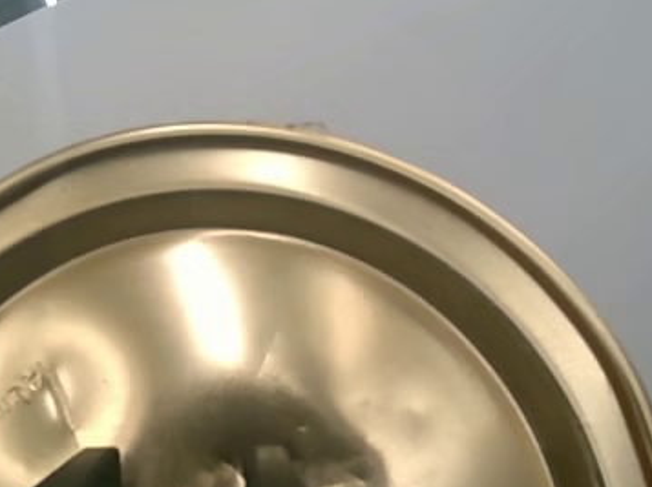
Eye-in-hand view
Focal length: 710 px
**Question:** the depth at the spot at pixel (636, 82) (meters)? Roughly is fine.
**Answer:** It's 0.30 m away.

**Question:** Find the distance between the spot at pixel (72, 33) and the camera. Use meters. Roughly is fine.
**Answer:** Estimated at 0.27 m.

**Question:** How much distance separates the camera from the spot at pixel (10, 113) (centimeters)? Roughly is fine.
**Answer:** Around 26 cm.

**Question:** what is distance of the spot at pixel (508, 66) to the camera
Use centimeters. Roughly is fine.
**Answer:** 29 cm from the camera.

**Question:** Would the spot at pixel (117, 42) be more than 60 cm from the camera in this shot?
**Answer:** No.

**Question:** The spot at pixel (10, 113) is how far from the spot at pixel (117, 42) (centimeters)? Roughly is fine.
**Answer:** Roughly 5 cm.

